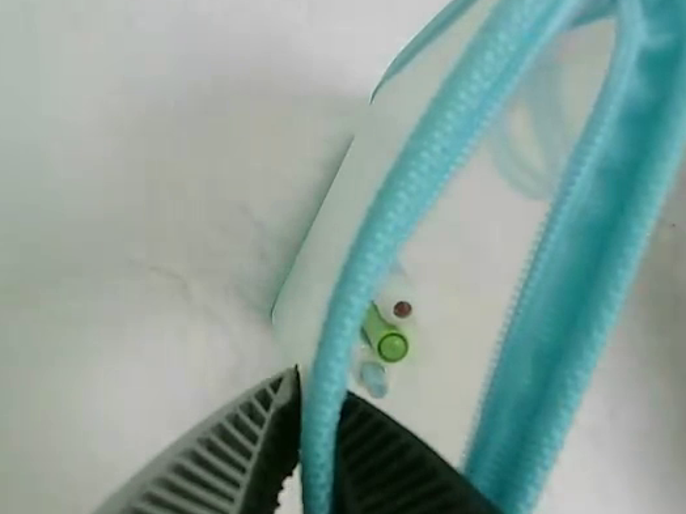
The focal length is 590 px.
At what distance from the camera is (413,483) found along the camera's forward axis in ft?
0.320

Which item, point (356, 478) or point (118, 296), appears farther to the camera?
point (118, 296)

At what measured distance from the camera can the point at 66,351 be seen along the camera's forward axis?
0.303 metres

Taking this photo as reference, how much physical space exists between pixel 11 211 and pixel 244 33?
15.7 centimetres

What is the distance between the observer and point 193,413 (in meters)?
0.295

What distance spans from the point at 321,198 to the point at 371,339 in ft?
0.252

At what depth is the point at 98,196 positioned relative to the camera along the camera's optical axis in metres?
0.313

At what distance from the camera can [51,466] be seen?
0.970ft

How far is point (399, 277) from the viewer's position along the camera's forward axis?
30.1 centimetres

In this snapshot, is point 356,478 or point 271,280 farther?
point 271,280

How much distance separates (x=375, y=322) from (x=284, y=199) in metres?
0.079

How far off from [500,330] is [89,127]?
0.241 meters

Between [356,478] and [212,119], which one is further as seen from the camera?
[212,119]

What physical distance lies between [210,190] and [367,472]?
0.233m

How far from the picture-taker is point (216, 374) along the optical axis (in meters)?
0.298

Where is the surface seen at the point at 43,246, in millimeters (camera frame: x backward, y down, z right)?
(-311, -6, -158)

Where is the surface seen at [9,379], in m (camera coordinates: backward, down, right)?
(-0.303, 0.063, -0.172)

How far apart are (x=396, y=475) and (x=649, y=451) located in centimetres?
23.6

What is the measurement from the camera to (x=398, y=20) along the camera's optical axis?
0.314 m

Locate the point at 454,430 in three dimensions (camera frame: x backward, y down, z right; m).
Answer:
(-0.292, 0.086, 0.055)

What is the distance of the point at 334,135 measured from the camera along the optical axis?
0.309 meters
